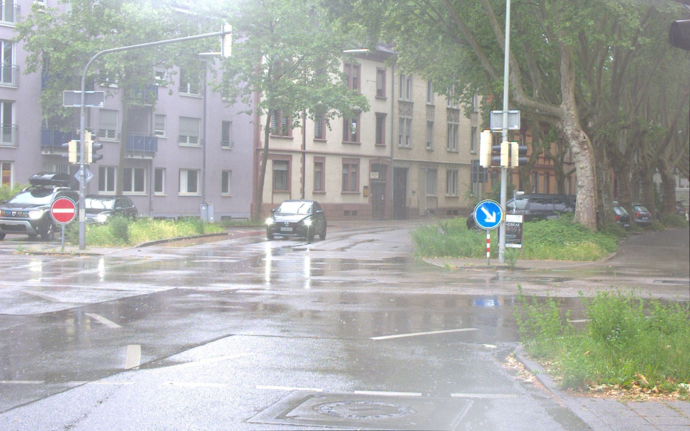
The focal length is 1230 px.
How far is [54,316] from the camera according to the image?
29.8 m

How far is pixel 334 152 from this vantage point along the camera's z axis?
79325 millimetres

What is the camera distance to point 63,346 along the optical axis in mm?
29676

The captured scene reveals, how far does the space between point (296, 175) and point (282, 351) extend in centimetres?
6490

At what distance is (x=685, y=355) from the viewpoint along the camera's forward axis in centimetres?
1060

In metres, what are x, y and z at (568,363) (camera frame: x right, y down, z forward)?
(1.90, 1.28, 10.38)

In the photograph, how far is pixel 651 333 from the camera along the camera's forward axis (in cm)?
1084

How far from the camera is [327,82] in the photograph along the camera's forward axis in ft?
211

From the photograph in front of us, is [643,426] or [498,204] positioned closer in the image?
[643,426]

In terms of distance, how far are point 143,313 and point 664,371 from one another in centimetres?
2184

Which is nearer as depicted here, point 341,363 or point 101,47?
point 341,363

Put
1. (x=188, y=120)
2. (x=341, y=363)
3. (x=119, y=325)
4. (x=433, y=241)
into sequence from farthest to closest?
1. (x=188, y=120)
2. (x=433, y=241)
3. (x=119, y=325)
4. (x=341, y=363)

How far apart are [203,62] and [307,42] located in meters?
10.6

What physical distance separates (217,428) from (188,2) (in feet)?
163

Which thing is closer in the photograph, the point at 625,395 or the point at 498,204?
the point at 625,395

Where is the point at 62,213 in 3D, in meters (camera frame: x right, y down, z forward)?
(-6.83, 0.06, 30.01)

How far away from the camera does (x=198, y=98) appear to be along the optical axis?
222 feet

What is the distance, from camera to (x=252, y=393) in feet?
29.7

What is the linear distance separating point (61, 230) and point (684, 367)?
2233cm

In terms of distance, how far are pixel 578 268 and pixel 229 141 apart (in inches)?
1763

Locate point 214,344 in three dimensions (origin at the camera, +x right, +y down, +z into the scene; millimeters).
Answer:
(-1209, 1250, 11572)

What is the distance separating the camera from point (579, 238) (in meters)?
34.8

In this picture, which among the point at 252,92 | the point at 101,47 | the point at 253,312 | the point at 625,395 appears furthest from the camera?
the point at 252,92
